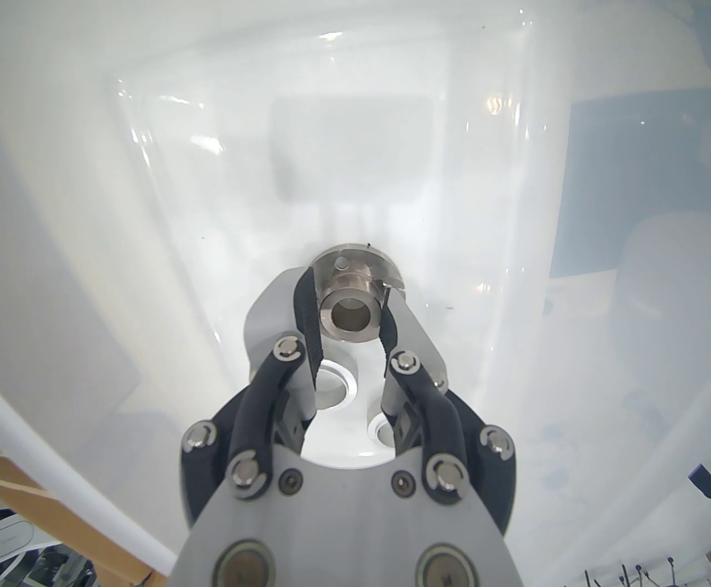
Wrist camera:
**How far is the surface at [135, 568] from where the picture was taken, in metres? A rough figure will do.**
0.34 m

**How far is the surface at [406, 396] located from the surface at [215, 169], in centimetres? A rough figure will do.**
13 cm

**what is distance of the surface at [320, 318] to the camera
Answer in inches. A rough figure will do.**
5 in

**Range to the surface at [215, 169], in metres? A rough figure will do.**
0.12 m

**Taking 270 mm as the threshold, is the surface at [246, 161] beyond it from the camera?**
no

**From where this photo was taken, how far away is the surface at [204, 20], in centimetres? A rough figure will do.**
10 cm

